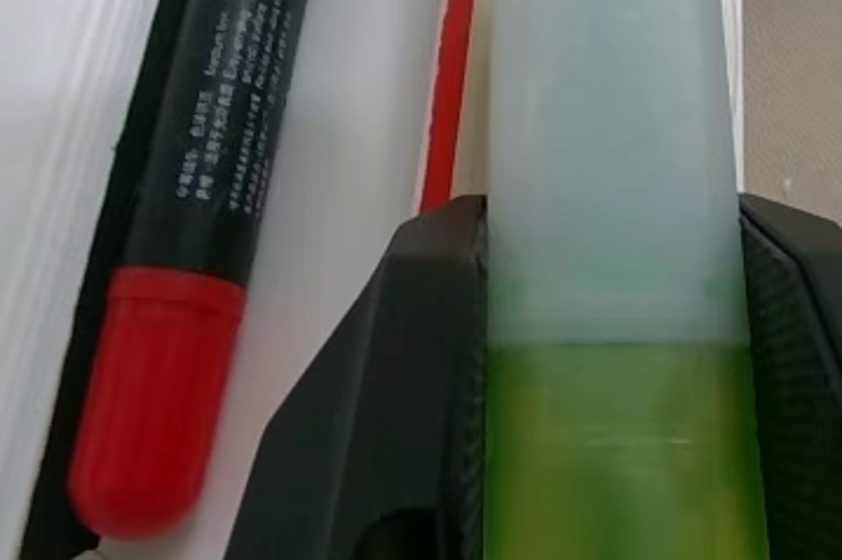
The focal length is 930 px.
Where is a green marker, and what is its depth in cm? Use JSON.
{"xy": [601, 294], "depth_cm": 8.6}
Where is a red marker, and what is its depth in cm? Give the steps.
Location: (202, 151)
Opposite edges: (155, 129), (276, 156)
Size in the image = sqrt((276 - 155)^2 + (156 - 129)^2) = 124 px
True size: about 1.7 cm
Depth = focal length * true size / size in the image = 930 * 1.7 / 124 = 12.8 cm
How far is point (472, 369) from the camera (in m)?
0.071
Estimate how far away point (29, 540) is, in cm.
11.5
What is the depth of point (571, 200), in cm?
9.0
